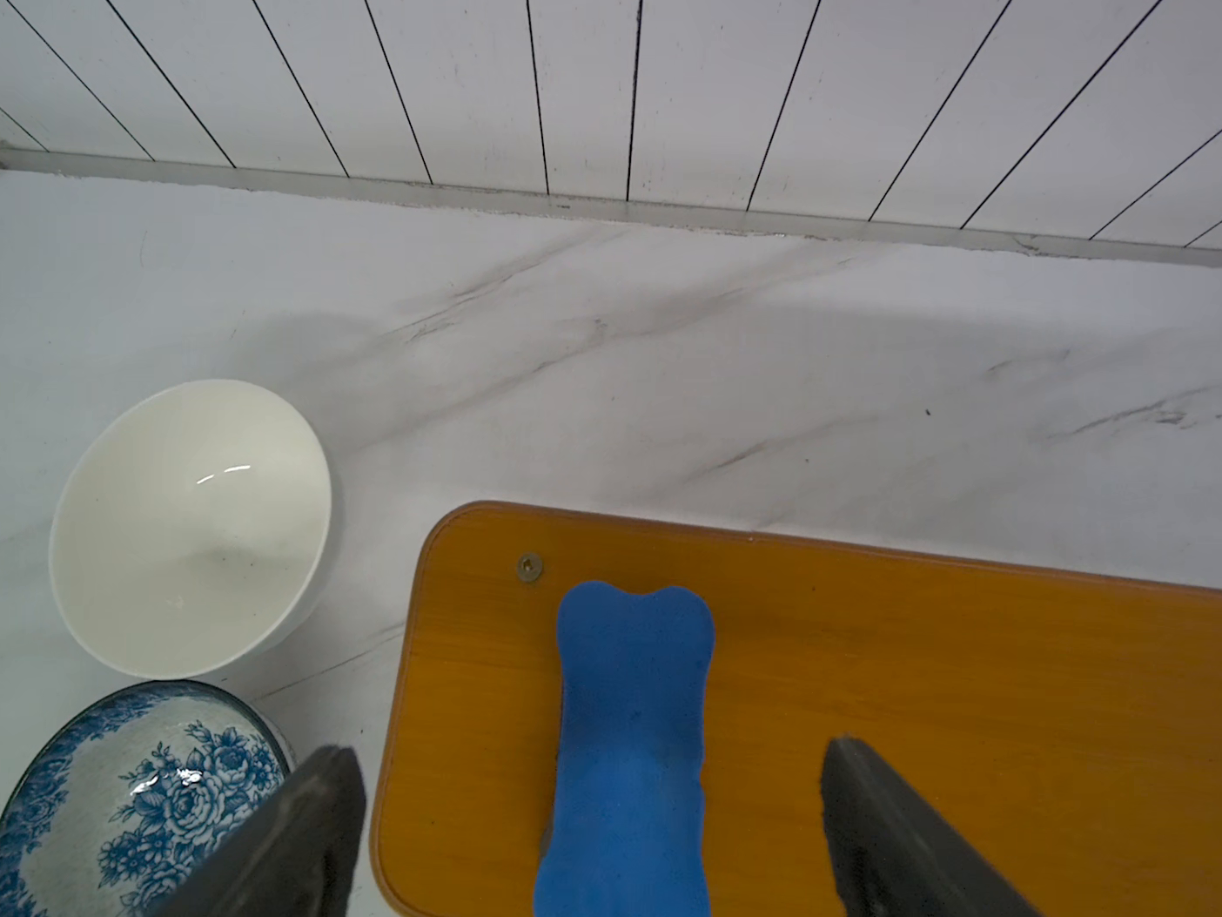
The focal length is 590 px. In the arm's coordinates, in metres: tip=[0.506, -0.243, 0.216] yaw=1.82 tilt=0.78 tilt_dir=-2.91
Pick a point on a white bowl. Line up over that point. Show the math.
White bowl: at (190, 523)
Where the gripper would land: (571, 730)
Gap right in the picture ≈ -0.191 m
Gap up in the picture ≈ 0.071 m
Picture right, in the arm's axes = (cos(yaw), sin(yaw)) = (cos(1.82), sin(1.82)) = (-0.247, 0.969)
Picture up, in the arm's axes = (-sin(yaw), cos(yaw)) = (-0.969, -0.247)
Move = gap right × picture right + gap up × picture up = -0.191 × (-0.247, 0.969) + 0.071 × (-0.969, -0.247) = (-0.022, -0.203) m
New position = tip + move = (0.506, -0.243) + (-0.022, -0.203) = (0.484, -0.446) m
Distance to move = √((-0.022)² + (-0.203)²) = 0.204 m
Lined up already (within 0.02 m)? 0.204 ≥ 0.02, so no
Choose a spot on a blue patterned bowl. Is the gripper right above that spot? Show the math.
Blue patterned bowl: at (134, 815)
Where the gripper would land: (571, 730)
Gap right in the picture ≈ -0.193 m
Gap up in the picture ≈ -0.050 m
Picture right, in the arm's axes = (cos(yaw), sin(yaw)) = (cos(1.82), sin(1.82)) = (-0.247, 0.969)
Picture up, in the arm's axes = (-sin(yaw), cos(yaw)) = (-0.969, -0.247)
Move = gap right × picture right + gap up × picture up = -0.193 × (-0.247, 0.969) + (-0.050) × (-0.969, -0.247) = (0.096, -0.175) m
New position = tip + move = (0.506, -0.243) + (0.096, -0.175) = (0.602, -0.418) m
Distance to move = √(0.096² + (-0.175)²) = 0.200 m
Lined up (within 0.02 m)? 0.200 ≥ 0.02, so no
